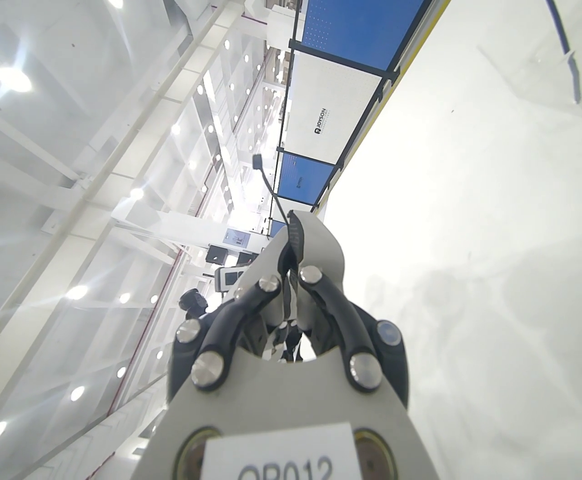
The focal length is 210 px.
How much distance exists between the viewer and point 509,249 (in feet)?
0.477

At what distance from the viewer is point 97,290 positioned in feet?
11.411

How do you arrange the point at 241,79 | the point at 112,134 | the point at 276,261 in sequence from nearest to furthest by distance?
the point at 276,261 < the point at 112,134 < the point at 241,79

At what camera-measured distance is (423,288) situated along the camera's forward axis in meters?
0.215

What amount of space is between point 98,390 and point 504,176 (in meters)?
6.337

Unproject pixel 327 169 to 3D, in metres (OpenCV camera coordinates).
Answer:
(0.309, -0.744, 2.676)

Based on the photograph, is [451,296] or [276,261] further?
[451,296]

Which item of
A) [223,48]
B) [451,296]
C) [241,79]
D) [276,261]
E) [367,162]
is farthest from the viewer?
[241,79]

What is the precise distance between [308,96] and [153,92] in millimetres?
3802

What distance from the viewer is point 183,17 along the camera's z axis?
411.8 cm

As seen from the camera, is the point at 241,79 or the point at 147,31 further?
the point at 241,79

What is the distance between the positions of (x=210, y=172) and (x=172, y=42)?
265.4cm

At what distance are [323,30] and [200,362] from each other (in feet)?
6.664

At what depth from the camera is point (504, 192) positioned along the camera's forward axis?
15.9cm

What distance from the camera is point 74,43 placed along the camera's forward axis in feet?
8.782

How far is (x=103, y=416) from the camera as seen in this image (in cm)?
397.9

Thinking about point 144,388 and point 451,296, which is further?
point 144,388

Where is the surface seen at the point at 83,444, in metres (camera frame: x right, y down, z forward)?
(-3.786, 3.756, 3.373)

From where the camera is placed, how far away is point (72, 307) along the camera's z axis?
10.254 ft

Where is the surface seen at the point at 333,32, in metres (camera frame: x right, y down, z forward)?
(0.220, -1.401, 1.458)

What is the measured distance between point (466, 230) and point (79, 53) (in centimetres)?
478.8

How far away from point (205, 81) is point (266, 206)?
122.23 inches

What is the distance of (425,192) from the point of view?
248mm
